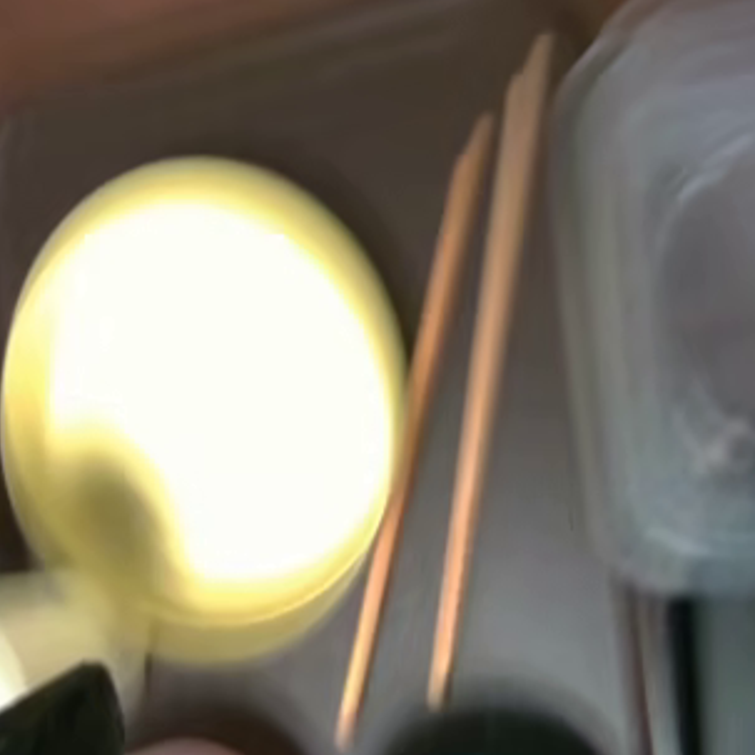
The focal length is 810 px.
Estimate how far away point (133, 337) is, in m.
0.339
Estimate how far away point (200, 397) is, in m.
0.330
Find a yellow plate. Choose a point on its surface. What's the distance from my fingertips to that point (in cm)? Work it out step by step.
Where the fingertips would meet: at (434, 737), depth ≈ 9.5 cm
Yellow plate: at (203, 394), depth ≈ 33.0 cm
Ahead = object depth − fingertip depth = 33.0 − 9.5 = 23.5 cm
Right of the fingertips ≈ -9.5 cm
Down from the fingertips ≈ -5.3 cm
Total distance = √(ahead² + right² + down²) = √(23.5² + (-9.5)² + (-5.3)²) = 25.9 cm
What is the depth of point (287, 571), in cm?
32.7
